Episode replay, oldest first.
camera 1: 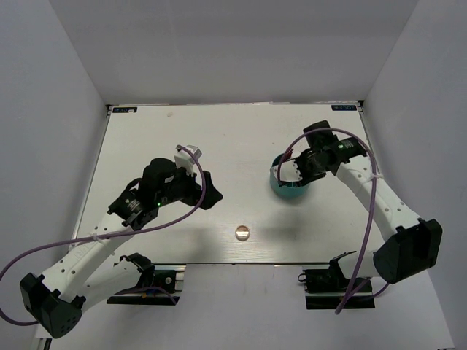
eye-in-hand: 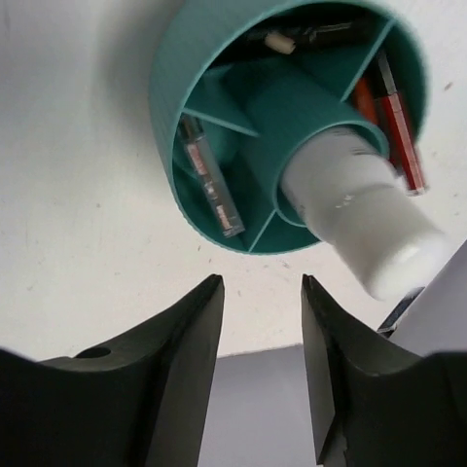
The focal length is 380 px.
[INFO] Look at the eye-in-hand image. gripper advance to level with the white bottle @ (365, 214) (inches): 0.6
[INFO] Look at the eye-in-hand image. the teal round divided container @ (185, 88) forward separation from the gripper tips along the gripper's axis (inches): 2.6
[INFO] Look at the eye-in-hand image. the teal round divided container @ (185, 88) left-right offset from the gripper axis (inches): left: 1.3
